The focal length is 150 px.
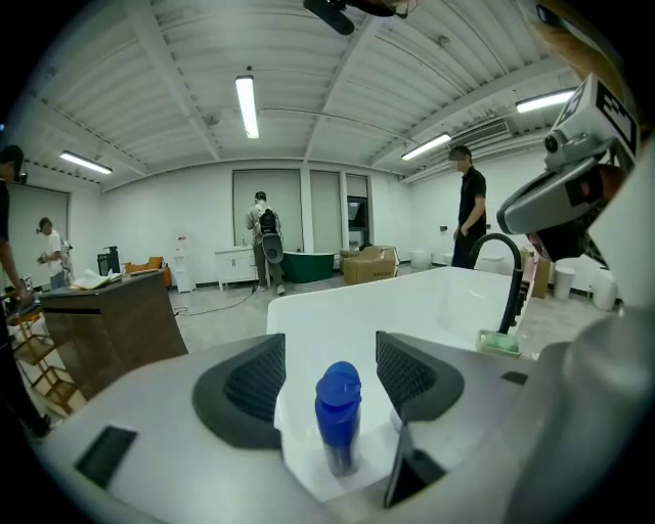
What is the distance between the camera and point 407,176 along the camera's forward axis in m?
3.877

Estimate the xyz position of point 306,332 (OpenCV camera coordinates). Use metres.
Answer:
(-0.111, 0.334, 0.670)

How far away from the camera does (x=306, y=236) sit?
3.408m

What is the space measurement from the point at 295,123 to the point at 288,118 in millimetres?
176

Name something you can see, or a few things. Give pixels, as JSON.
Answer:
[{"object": "bottle", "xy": [337, 416]}]

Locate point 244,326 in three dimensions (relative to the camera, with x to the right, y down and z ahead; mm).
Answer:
(-883, 688, 1386)

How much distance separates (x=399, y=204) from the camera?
4104 mm

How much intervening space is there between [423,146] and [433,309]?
2880mm

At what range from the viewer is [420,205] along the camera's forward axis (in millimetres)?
3955

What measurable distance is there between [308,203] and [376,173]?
6.721 feet

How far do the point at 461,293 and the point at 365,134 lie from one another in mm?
3015

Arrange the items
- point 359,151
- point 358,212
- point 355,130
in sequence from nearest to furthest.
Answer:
point 355,130 → point 359,151 → point 358,212

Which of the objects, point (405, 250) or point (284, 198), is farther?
point (405, 250)

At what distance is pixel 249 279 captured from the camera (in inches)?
103.20

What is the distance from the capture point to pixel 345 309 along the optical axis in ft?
2.505

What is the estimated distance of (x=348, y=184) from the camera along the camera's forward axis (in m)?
3.649

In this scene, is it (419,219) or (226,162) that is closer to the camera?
(226,162)

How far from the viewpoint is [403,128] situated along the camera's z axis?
7.079ft
